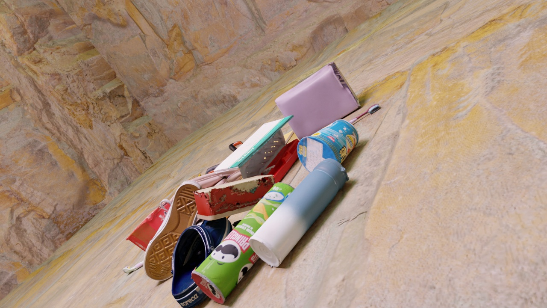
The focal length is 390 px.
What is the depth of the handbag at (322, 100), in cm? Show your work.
Endpoints: (289, 124), (349, 85)
Real span ≈ 20.3 cm
Apparent span = √((349 − 289)² + (124 − 85)²) = 72 px
Depth = focal length × real span / apparent span = 390 × 20.3 / 72 = 110.0 cm
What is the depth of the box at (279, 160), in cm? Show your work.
Endpoints: (292, 131), (264, 175)
Real span ≈ 13.6 cm
Apparent span = √((292 − 264)² + (175 − 131)²) = 52 px
Depth = focal length × real span / apparent span = 390 × 13.6 / 52 = 102.0 cm
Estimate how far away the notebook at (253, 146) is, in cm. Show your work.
Endpoints: (213, 170), (292, 116)
Real span ≈ 24.6 cm
Apparent span = √((292 − 213)² + (170 − 116)²) = 96 px
Depth = focal length × real span / apparent span = 390 × 24.6 / 96 = 99.9 cm
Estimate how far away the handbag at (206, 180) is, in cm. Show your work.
Endpoints: (167, 220), (223, 169)
Real span ≈ 21.2 cm
Apparent span = √((223 − 167)² + (220 − 169)²) = 76 px
Depth = focal length × real span / apparent span = 390 × 21.2 / 76 = 108.8 cm
